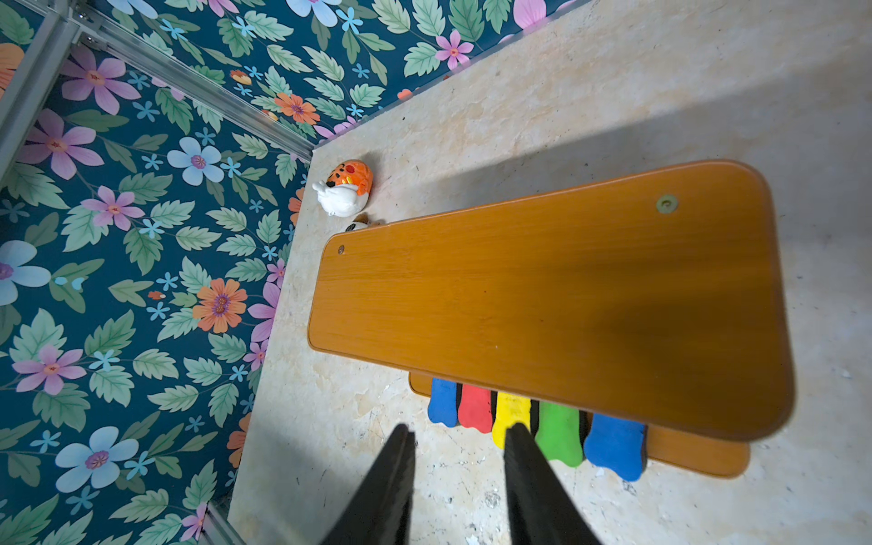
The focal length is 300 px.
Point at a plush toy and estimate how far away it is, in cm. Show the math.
Location: (343, 191)
Endpoints: (322, 207), (371, 172)
Size in pixels = sqrt((371 - 322)**2 + (207 - 172)**2) = 60 px
Real size ~ 9.6 cm
Depth = focal length * real size / size in pixels = 300 * 9.6 / 60 = 48.0 cm
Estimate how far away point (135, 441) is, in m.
0.542
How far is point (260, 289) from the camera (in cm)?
71.0
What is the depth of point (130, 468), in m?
0.535
